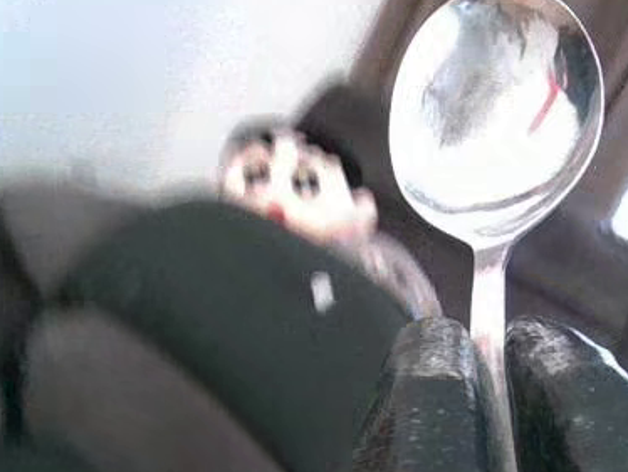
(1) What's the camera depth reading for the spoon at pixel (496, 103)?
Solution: 13.5 cm
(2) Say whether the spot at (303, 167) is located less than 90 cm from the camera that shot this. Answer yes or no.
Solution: no
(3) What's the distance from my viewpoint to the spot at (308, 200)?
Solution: 103.8 cm
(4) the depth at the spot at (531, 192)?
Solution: 13.0 cm
